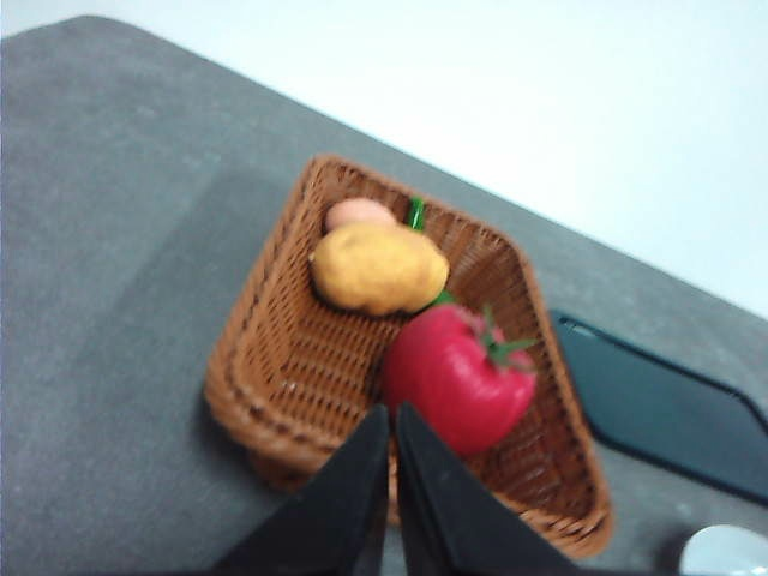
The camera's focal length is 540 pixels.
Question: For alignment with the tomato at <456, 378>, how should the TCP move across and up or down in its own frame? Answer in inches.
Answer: right 1.2 inches and down 2.5 inches

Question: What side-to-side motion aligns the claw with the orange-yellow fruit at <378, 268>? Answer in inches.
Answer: left 0.4 inches

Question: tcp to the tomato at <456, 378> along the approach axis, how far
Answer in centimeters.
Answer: about 12.9 centimeters

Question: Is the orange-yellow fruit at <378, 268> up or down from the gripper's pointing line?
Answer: down

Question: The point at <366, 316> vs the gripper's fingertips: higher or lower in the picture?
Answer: higher

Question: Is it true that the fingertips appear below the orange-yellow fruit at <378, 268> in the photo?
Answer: yes

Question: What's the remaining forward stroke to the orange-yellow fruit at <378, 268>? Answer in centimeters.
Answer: about 22.0 centimeters

